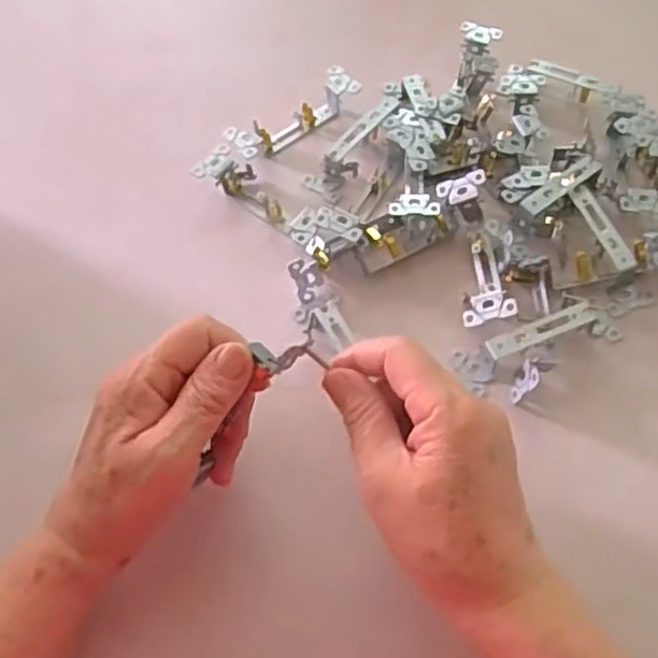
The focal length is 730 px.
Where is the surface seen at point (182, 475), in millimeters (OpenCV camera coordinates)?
(-69, 69, 349)

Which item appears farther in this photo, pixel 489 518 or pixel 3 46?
pixel 3 46

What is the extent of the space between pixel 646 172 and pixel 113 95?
0.42m

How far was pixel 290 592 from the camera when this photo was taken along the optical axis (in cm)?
40.8

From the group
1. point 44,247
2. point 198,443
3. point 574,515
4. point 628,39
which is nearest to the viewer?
point 198,443

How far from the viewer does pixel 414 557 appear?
32.0 centimetres

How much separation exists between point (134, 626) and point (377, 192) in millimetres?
314

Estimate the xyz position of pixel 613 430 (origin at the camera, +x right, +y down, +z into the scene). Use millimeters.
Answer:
(166, 59, 420)

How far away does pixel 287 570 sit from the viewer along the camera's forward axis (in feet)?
1.36

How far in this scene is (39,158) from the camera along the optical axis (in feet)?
1.86

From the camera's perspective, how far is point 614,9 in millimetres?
601

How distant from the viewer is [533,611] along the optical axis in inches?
12.04

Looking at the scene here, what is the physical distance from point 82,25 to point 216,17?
11.7 cm

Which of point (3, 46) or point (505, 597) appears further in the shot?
point (3, 46)

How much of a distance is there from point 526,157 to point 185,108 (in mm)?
270

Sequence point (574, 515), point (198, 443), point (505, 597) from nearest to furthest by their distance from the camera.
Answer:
point (505, 597), point (198, 443), point (574, 515)

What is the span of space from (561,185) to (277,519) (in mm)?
279

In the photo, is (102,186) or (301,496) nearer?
(301,496)

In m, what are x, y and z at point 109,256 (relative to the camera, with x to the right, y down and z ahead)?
(-0.156, -0.052, 0.521)

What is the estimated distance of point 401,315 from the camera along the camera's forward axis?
471 millimetres

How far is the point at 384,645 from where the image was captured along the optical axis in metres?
0.39

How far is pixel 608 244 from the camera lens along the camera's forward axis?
457 millimetres

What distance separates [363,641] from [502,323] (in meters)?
0.20
